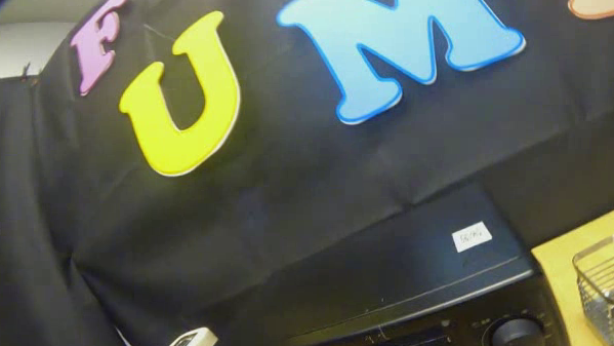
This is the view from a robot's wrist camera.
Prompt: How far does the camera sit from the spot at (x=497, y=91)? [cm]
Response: 42.3 centimeters.

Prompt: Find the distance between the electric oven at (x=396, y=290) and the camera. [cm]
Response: 21.9 centimeters.

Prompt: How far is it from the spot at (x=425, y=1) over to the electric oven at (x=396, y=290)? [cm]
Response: 48.6 centimeters.

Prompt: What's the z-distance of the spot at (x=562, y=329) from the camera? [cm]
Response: 14.3 centimeters.

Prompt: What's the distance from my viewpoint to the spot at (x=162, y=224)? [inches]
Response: 27.1 inches.

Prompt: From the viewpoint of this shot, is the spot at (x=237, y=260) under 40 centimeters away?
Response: No.

